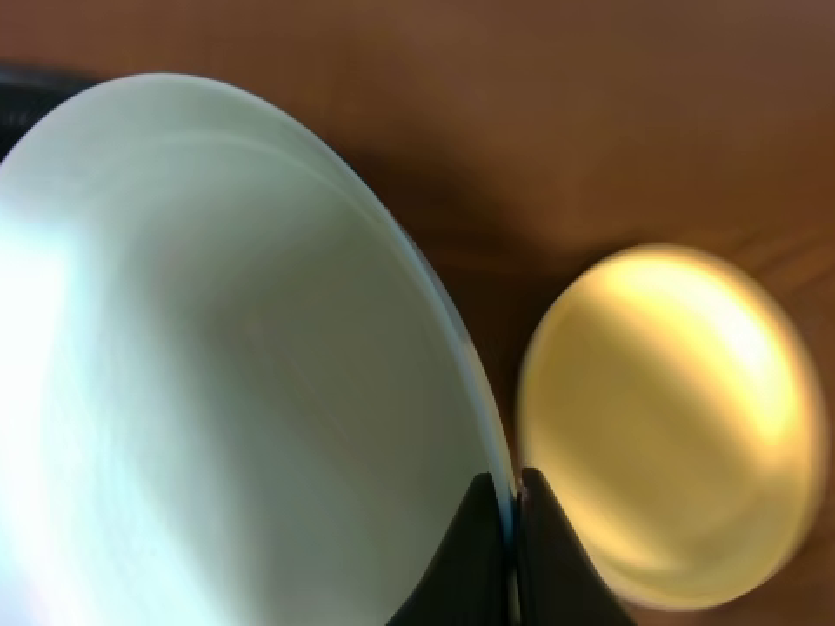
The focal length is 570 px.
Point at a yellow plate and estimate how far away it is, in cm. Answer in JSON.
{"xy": [670, 407], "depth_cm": 31.6}
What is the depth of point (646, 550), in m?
0.285
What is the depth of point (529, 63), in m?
0.365
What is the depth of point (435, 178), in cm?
32.0
